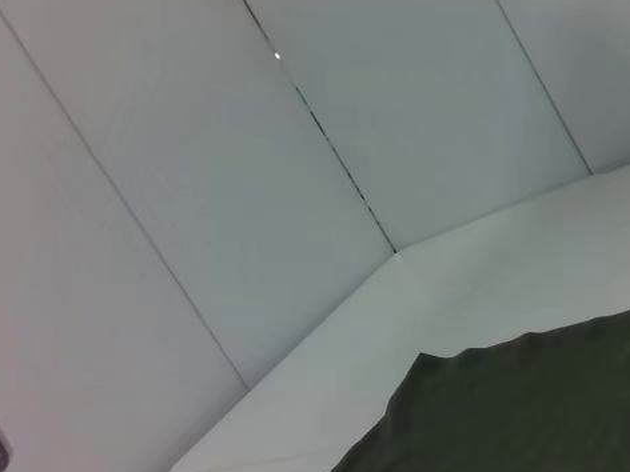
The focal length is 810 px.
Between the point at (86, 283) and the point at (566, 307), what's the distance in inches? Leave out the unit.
24.5
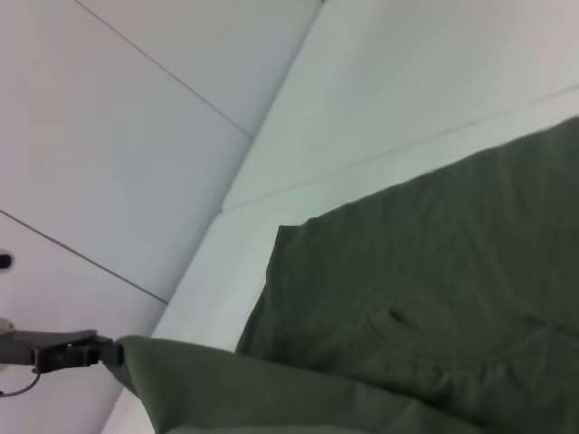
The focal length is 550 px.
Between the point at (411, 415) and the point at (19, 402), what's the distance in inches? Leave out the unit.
29.0
